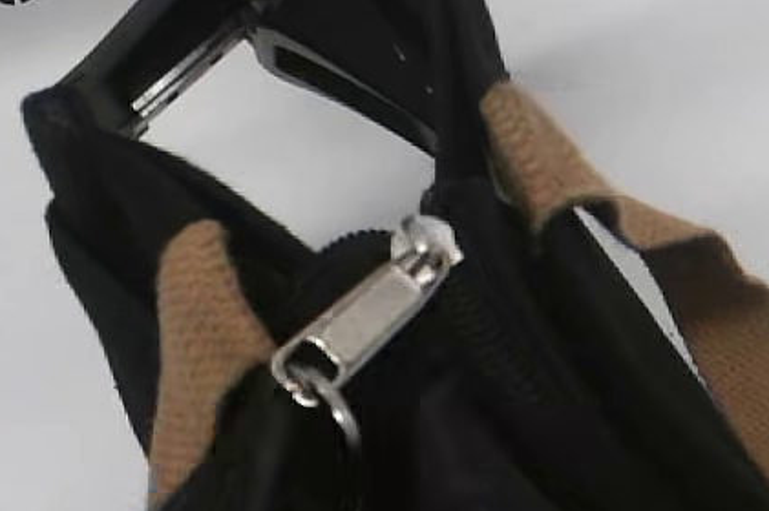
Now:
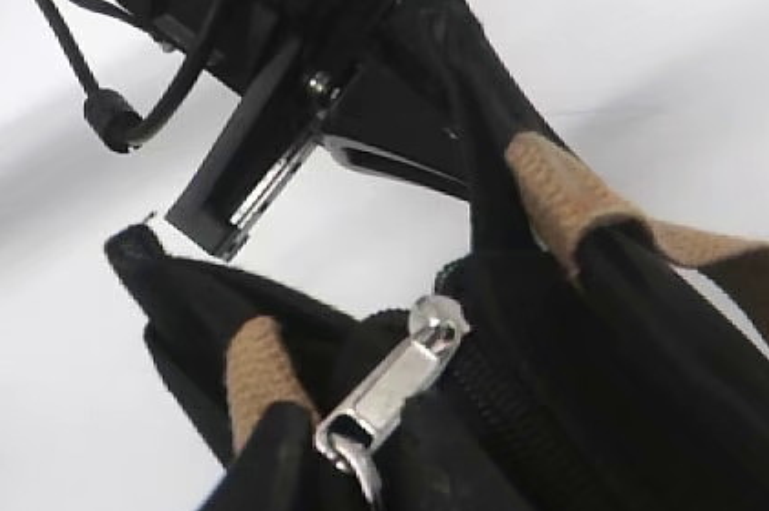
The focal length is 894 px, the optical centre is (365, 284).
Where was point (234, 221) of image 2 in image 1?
[136, 107]
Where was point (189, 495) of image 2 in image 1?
[20, 405]
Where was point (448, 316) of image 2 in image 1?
[438, 242]
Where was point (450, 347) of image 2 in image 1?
[436, 278]
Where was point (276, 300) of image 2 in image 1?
[222, 204]
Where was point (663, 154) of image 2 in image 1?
[575, 123]
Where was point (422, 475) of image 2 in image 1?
on the gripper
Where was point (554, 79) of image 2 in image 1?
hidden
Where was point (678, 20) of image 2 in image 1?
out of view
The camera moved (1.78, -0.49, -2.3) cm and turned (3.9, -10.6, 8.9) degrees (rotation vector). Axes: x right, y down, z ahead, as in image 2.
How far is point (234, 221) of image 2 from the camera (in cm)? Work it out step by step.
In image 1: (136, 107)
Lens distortion: small
Corrected for the turn = (136, 107) rotated by (-3.9, 10.6, -8.9) degrees = (288, 197)
Disparity in x = 288 - 234 = 54 px
Pixels from centre = 288 - 365 = -77 px
Depth = (focal length · move right - pixels from centre · move ahead) / disparity = (894 · 1.78 - (-77) · (-2.3)) / 54 = (1591.32 - 177.1) / 54 = 1414.22 / 54 = 26.2 cm
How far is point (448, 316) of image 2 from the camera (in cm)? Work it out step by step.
In image 1: (438, 242)
Lens distortion: small
Corrected for the turn = (438, 242) rotated by (-3.9, 10.6, -8.9) degrees = (605, 278)
Disparity in x = 605 - 448 = 157 px
Pixels from centre = 605 - 365 = 240 px
Depth = (focal length · move right - pixels from centre · move ahead) / disparity = (894 · 1.78 - 240 · (-2.3)) / 157 = (1591.32 - (-552)) / 157 = 2143.32 / 157 = 13.7 cm
